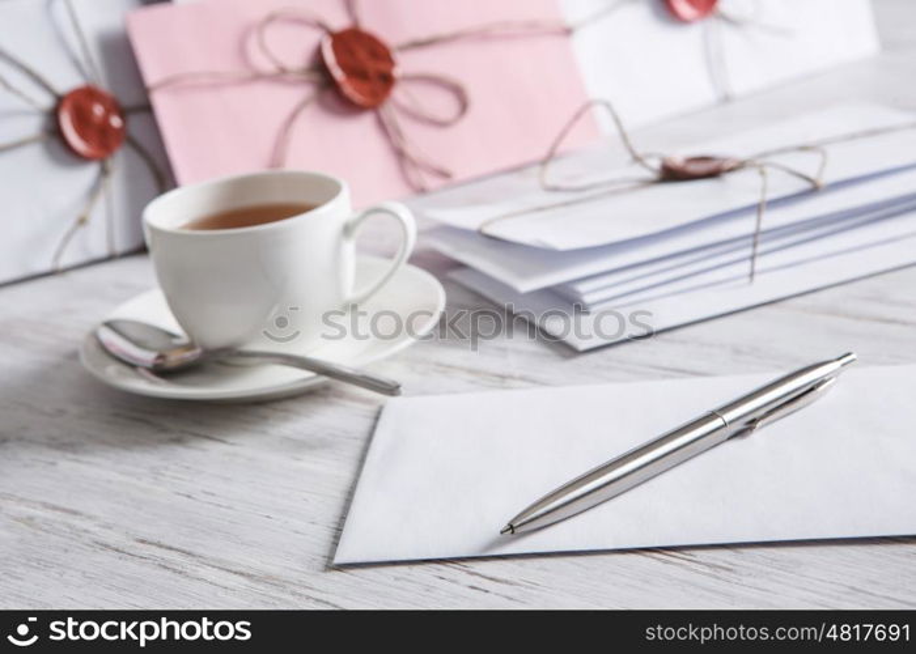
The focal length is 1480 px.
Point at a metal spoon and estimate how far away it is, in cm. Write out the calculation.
Location: (187, 353)
Edge pixels: (96, 335), (399, 385)
Apparent span = √((399 − 96)² + (385 − 335)²) = 307 px
Actual span ≈ 12.2 cm
Depth = focal length × actual span / apparent span = 1480 × 12.2 / 307 = 58.8 cm
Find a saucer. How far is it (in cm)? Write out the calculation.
Location: (281, 381)
Edge pixels: (98, 378), (441, 310)
Apparent span = √((441 − 98)² + (378 − 310)²) = 350 px
Actual span ≈ 13.9 cm
Depth = focal length × actual span / apparent span = 1480 × 13.9 / 350 = 58.8 cm
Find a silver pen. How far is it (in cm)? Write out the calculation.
Location: (681, 444)
Edge pixels: (500, 533), (853, 360)
Apparent span = √((853 − 500)² + (533 − 360)²) = 393 px
Actual span ≈ 12.7 cm
Depth = focal length × actual span / apparent span = 1480 × 12.7 / 393 = 47.8 cm
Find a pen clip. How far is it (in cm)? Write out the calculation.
Location: (789, 406)
Edge pixels: (736, 434), (835, 379)
Apparent span = √((835 − 736)² + (434 − 379)²) = 113 px
Actual span ≈ 3.8 cm
Depth = focal length × actual span / apparent span = 1480 × 3.8 / 113 = 49.8 cm
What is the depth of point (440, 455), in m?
0.51
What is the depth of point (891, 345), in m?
0.54
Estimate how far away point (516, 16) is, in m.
0.83
